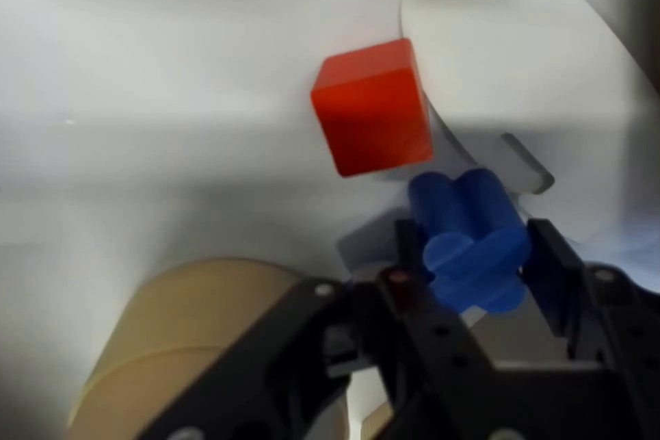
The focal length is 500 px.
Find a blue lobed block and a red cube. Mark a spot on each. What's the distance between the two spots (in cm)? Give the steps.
Blue lobed block: at (472, 252), depth ≈ 15.4 cm
Red cube: at (375, 115), depth ≈ 13.8 cm
Gap across the image ≈ 5.0 cm
Depth gap = 15.4 − 13.8 = 1.6 cm
Total distance = √(gap across the image² + depth gap²) = √(5.0² + 1.6²) = 5.2 cm
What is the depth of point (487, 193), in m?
0.17
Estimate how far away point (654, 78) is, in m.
0.17
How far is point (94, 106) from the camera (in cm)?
16.0
